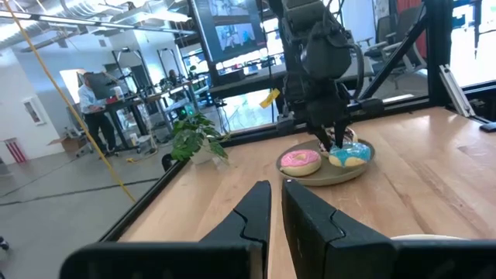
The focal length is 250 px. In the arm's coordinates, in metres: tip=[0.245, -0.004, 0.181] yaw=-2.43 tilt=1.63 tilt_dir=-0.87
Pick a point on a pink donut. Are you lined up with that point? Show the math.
Pink donut: at (300, 161)
Where the gripper would land, going straight down: below the image
Offset right in the image ≈ 0.054 m
Offset up in the image ≈ 0.369 m
Image right, in the arm's axes = (cos(yaw), sin(yaw)) = (cos(-2.43), sin(-2.43)) = (-0.757, -0.653)
Image up, in the arm's axes = (-sin(yaw), cos(yaw)) = (0.653, -0.757)
Move = offset right · image right + offset up · image up = 0.054 · (-0.757, -0.653) + 0.369 · (0.653, -0.757) = (0.200, -0.315) m
Target = tip + move = (0.245, -0.004) + (0.200, -0.315) = (0.445, -0.319) m
Distance to move = √(0.200² + (-0.315)²) = 0.373 m
Lined up (within 0.02 m)? 0.373 ≥ 0.02, so no
